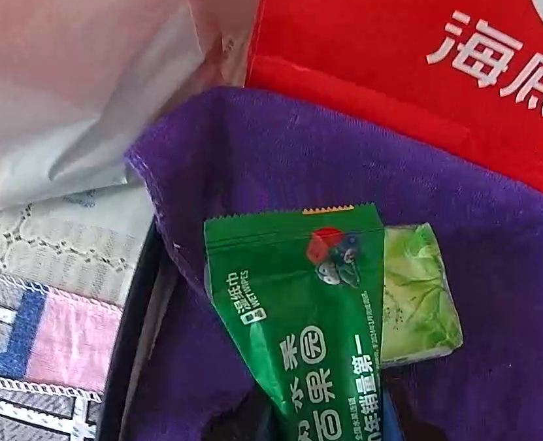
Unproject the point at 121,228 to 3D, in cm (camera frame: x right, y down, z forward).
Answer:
(-6.5, 0.2, 16.6)

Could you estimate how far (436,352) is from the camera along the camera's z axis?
136 millimetres

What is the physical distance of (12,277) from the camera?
5.70 inches

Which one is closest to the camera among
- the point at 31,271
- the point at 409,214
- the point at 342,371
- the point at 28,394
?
the point at 342,371

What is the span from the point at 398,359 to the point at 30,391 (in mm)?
143

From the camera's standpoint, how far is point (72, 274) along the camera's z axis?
152mm

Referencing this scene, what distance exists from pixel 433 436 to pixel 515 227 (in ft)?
0.456

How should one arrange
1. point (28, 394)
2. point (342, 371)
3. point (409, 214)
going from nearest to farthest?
point (342, 371) → point (28, 394) → point (409, 214)

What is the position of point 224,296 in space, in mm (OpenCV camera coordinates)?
(-13, 20, 106)

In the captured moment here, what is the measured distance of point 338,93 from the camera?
0.165 metres

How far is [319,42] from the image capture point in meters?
0.147

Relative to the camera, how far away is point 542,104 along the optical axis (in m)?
0.137

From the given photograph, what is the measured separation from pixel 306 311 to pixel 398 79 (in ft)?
0.340

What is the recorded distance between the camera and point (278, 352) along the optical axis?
0.100m

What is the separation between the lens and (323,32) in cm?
14.2

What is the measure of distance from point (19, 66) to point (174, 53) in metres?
0.069

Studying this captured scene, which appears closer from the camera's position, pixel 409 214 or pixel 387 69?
pixel 387 69

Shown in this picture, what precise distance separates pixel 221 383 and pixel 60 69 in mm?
118

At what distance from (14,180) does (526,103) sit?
20.6cm

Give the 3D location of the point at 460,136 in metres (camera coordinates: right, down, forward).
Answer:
(0.083, -0.041, 0.165)

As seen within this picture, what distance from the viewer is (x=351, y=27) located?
13.8 centimetres

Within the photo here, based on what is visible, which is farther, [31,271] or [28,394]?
[31,271]

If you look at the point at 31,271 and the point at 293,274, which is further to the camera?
the point at 31,271
